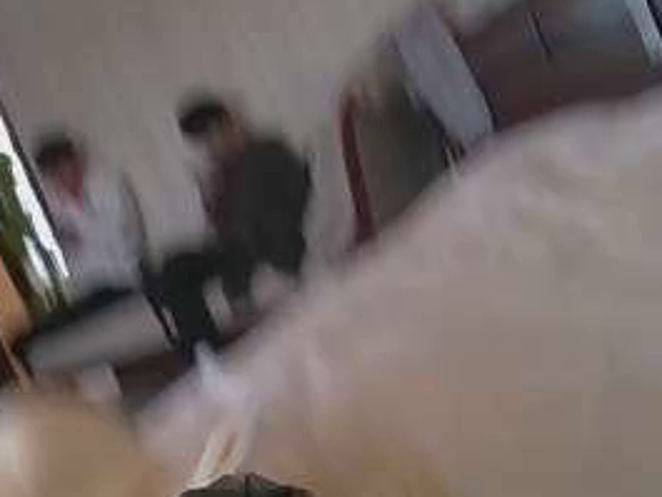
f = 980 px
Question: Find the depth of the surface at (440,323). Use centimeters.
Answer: Approximately 71.9 cm.

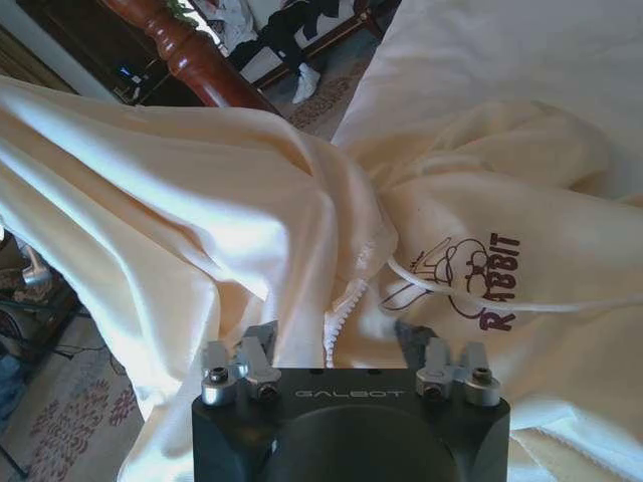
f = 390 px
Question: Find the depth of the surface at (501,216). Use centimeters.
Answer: Approximately 24.9 cm.

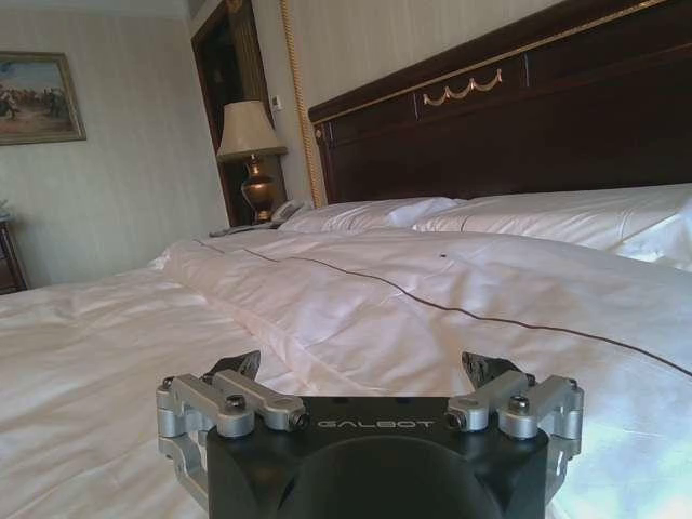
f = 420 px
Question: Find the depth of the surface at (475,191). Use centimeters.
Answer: Approximately 156.2 cm.

